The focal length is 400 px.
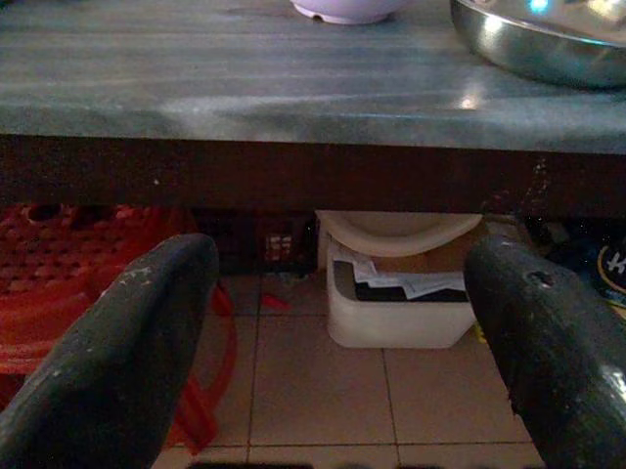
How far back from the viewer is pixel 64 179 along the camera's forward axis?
0.23 metres

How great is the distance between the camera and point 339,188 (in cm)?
24.1

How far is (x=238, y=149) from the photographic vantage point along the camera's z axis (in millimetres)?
217

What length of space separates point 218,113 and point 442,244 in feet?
2.03

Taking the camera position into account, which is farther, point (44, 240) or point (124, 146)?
point (44, 240)

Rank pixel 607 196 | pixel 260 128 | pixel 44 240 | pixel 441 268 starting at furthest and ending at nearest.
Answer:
1. pixel 441 268
2. pixel 44 240
3. pixel 607 196
4. pixel 260 128

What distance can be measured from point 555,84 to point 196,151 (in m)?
0.21

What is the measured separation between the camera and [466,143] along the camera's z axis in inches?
8.47

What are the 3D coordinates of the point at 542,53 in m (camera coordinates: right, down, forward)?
(0.117, -0.096, 0.204)

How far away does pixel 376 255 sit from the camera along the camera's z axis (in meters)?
0.71

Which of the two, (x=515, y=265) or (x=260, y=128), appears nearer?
(x=515, y=265)

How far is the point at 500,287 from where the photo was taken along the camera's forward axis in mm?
83

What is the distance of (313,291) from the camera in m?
0.93

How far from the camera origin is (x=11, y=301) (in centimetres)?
39.4

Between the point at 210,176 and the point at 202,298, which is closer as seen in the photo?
the point at 202,298

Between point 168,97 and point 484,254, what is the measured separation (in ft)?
0.57

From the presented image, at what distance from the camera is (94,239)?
427 millimetres

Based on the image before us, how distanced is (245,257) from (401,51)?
735 mm

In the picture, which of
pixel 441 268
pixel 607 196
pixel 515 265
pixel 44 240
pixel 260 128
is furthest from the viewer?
pixel 441 268

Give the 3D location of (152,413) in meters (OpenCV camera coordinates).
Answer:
(-0.028, 0.030, 0.066)

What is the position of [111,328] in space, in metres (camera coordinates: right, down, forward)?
(-0.032, 0.015, 0.061)

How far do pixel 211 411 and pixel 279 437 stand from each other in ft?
0.45

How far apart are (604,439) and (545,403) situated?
0.43 inches
